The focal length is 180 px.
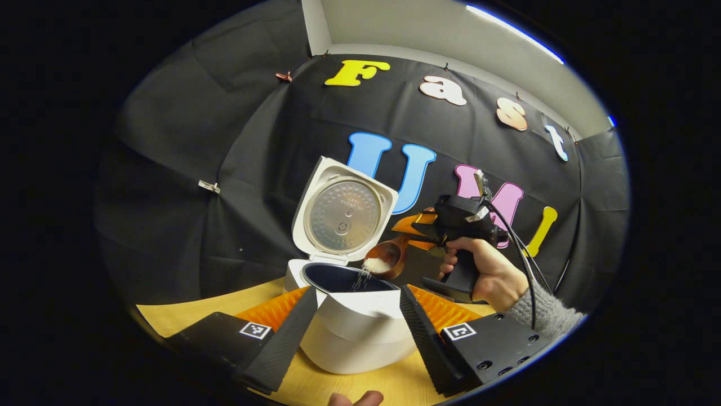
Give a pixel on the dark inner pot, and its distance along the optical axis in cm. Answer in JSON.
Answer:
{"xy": [338, 278], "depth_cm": 39.5}

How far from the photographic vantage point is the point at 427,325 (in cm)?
7.7

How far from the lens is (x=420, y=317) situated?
87mm

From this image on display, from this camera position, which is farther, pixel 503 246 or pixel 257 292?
pixel 503 246

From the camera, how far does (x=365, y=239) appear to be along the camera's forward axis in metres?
0.478

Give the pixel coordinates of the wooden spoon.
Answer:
(388, 259)

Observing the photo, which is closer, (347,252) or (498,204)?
(347,252)

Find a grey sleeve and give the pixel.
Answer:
(543, 313)

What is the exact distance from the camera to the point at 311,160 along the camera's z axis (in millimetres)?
683

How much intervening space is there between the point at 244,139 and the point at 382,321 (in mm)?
859

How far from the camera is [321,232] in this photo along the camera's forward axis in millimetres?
409

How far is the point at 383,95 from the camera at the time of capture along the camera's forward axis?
0.665 m

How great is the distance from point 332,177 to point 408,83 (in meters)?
0.724

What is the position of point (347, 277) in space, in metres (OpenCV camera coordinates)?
(-0.032, 0.195, 0.408)

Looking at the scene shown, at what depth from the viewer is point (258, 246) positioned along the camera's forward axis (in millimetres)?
661

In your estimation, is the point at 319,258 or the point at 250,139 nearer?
the point at 319,258

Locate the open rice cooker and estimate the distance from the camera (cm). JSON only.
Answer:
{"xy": [360, 332], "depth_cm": 13.7}

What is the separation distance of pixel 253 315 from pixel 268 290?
37.6 centimetres

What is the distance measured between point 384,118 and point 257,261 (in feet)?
2.845

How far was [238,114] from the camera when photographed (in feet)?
1.837

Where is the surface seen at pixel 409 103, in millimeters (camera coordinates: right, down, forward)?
(214, -509, 645)
